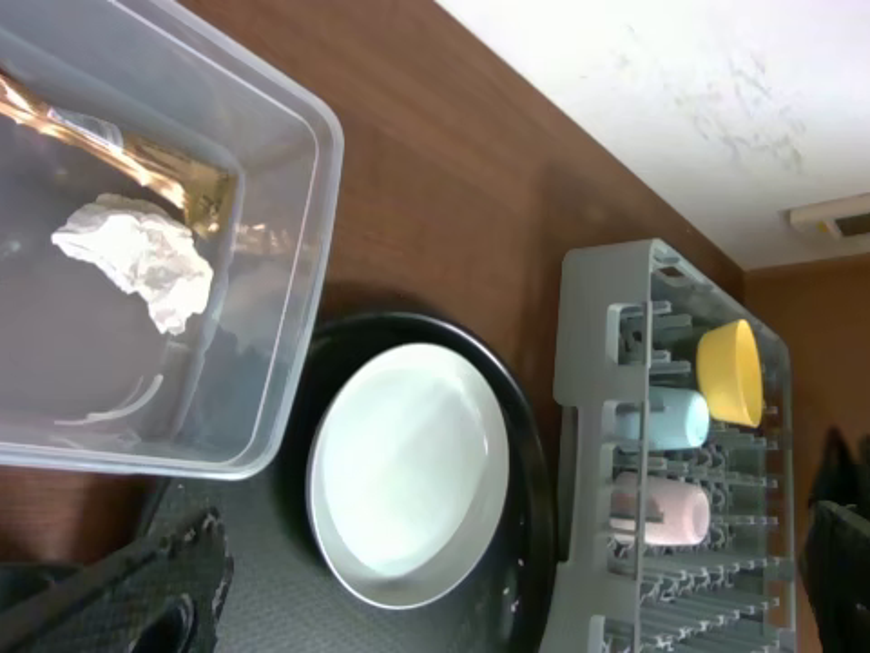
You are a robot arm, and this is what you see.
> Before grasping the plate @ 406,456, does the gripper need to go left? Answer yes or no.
Yes
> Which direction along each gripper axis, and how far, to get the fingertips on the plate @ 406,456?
Left by 85mm / down by 210mm / forward by 286mm
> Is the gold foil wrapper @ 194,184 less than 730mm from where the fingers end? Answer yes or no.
Yes
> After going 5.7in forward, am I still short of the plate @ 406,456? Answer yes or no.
Yes
